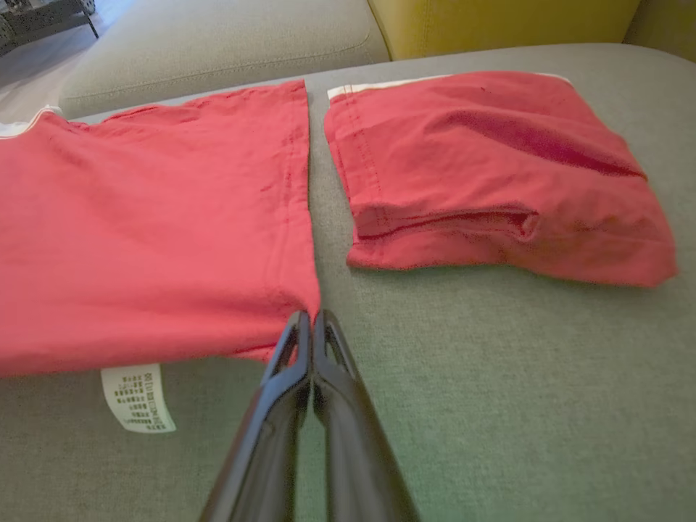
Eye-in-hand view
Compare the point at column 85, row 292 with the point at column 202, row 22: which one is closer to the camera?
=> point at column 85, row 292
Compare the point at column 64, row 67 with the point at column 425, row 175: which one is closer to the camera?
=> point at column 425, row 175
i need the depth for the folded garment @ column 494, row 174
[mm] Just the number.
=> 177
Between the folded garment @ column 494, row 174 and the point at column 675, row 376, what's the distance in mm? Just the number.
=> 121
Work out how far the point at column 202, row 22 is from the point at column 217, row 238. [mm] Just the number.
=> 592
the camera and the point at column 675, row 376 less than 83 millimetres apart? Return a boolean.
=> False
